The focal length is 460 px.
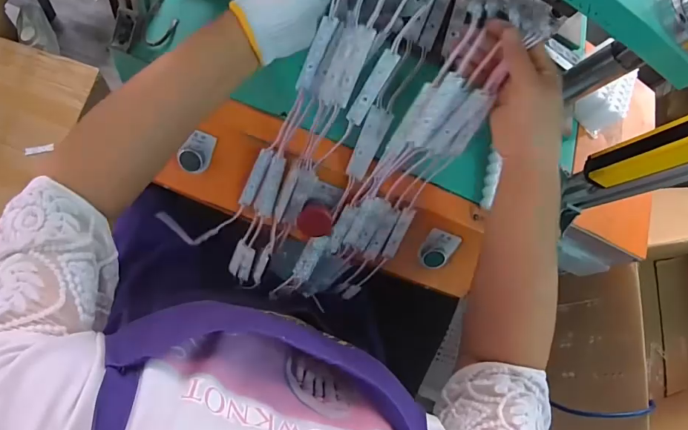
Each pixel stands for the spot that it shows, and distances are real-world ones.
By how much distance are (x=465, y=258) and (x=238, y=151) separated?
0.963 feet

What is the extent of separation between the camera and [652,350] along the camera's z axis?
1.038m

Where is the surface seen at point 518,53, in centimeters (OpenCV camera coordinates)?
(15.3, -14.3, 36.6)

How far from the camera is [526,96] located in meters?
0.364

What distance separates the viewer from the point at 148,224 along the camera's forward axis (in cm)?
60.9

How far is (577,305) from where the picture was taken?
723 mm

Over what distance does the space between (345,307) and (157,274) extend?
27.8 centimetres

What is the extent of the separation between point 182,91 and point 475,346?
1.164ft

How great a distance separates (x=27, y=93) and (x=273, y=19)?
0.771 meters

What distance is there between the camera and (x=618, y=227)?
0.588 m

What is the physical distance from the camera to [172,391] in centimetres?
23.0

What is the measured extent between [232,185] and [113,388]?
1.023 feet

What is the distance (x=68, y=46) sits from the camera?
3.824 ft

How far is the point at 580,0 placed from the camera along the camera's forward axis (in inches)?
12.59

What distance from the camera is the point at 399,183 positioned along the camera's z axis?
484 millimetres

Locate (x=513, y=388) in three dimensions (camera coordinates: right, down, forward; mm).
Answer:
(145, 154, 361)

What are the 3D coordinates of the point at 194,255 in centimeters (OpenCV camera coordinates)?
(-20.9, 5.8, 61.3)
